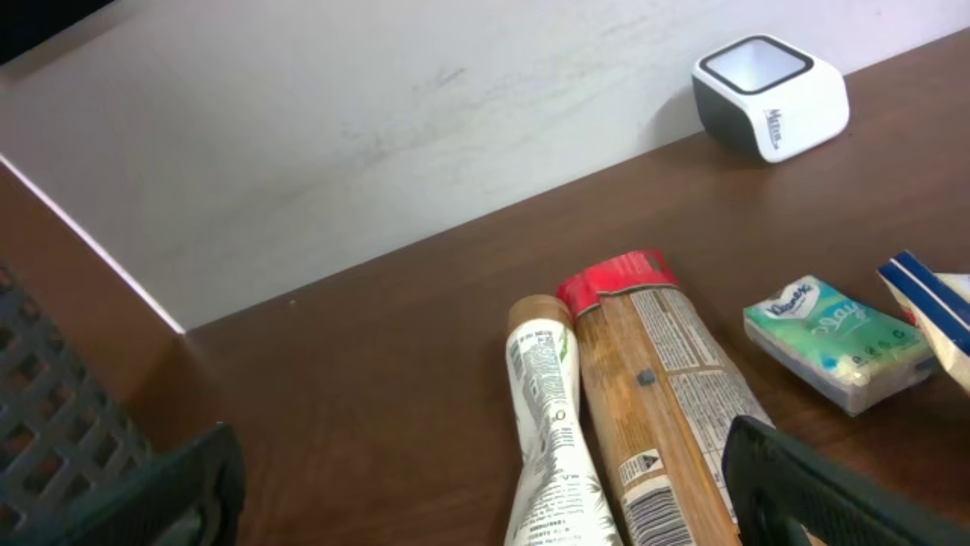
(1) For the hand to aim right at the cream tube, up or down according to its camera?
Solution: down
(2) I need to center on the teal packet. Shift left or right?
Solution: right
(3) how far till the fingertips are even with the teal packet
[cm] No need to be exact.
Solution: around 13 cm
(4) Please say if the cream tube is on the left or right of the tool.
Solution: right
